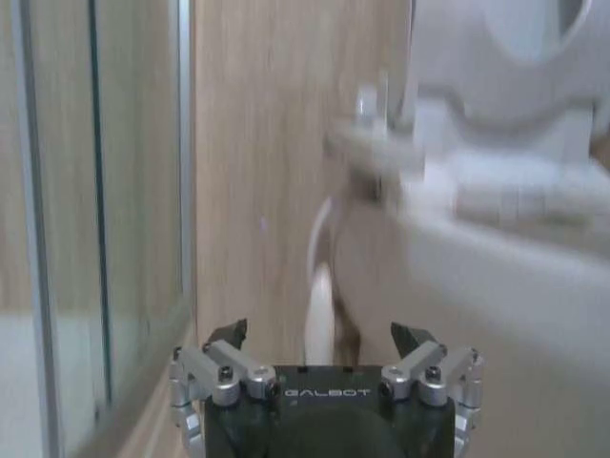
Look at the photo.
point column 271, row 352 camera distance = 85.6cm
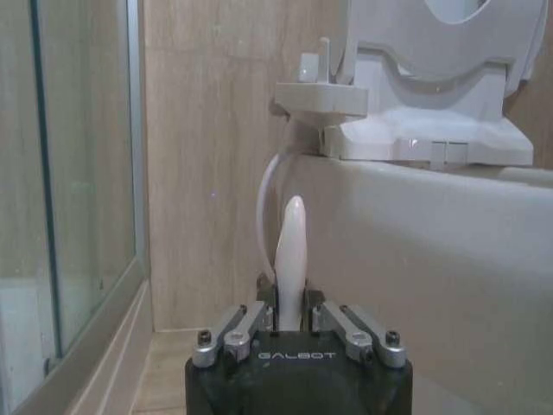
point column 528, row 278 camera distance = 24.6cm
